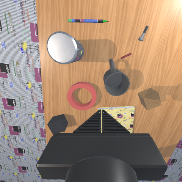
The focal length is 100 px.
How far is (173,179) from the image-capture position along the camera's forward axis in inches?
59.46

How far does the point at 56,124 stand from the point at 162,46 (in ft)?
1.53

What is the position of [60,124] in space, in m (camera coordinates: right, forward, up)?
(-0.112, 0.374, -0.124)

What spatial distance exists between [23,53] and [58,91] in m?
0.84

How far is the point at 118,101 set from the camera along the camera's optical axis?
380mm

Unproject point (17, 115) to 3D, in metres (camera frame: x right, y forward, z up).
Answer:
(-0.842, 1.214, -0.284)

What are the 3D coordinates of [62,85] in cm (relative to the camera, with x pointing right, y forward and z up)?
(-10.5, 37.3, 2.0)

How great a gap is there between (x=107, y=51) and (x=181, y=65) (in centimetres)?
27.3

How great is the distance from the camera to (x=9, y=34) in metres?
0.91

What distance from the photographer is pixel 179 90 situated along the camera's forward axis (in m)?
0.34

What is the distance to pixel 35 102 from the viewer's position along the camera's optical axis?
113.9 centimetres

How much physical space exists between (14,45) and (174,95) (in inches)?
49.37

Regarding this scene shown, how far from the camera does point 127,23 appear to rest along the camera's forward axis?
285 mm

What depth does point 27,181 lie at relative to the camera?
167.2 centimetres

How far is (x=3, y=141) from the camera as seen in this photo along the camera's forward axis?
137.3 cm

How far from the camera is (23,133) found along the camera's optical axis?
1.31m
